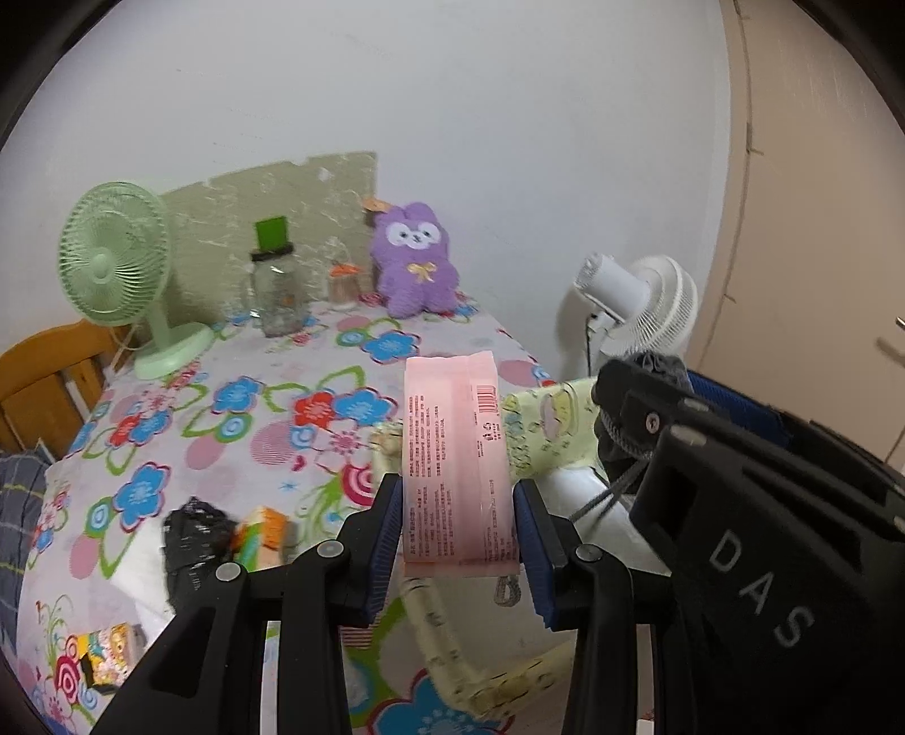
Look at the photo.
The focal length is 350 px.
Q: If the green lid near (271, 230) and the pink packet near (460, 517) got mixed up and traded places, where would the green lid near (271, 230) sit relative to the pink packet near (460, 517) afterward, left or right?
A: Right.
Q: To reach the pink packet near (460, 517) starting at the green lid near (271, 230), which would be the wrong way to move in the image, right or left?
A: Left.
Q: Should the photographer's focus distance for the green lid near (271, 230) be set nearer or farther compared with that for the pink packet near (460, 517)?
A: Farther.
Q: If the photo is revealed on screen with a downward wipe, which of the green lid near (271, 230) or the pink packet near (460, 517) shows up first?
A: The green lid.
